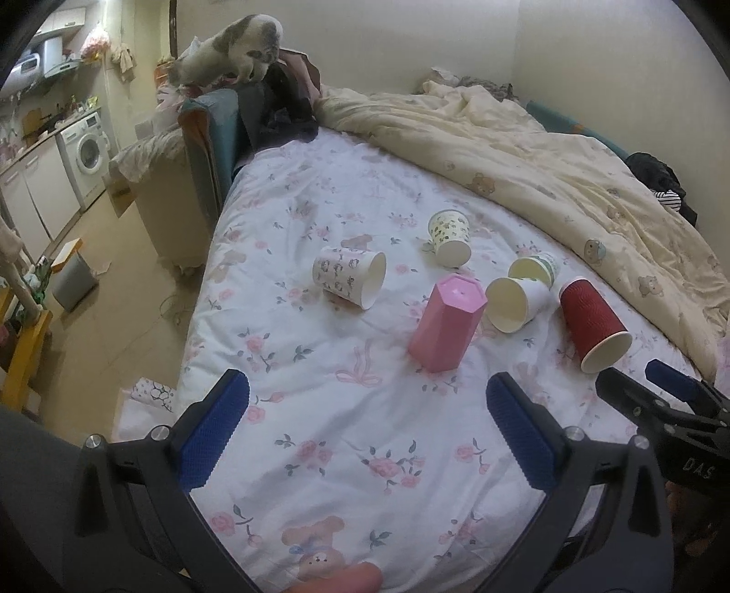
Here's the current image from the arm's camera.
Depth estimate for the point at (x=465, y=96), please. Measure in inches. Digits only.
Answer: 41.5
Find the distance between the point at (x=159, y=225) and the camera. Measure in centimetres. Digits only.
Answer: 73.3
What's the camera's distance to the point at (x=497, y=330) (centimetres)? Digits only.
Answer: 34.1
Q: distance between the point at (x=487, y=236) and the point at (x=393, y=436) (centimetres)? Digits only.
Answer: 40.4
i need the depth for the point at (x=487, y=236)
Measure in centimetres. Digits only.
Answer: 49.1
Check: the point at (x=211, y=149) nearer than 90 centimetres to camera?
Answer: yes
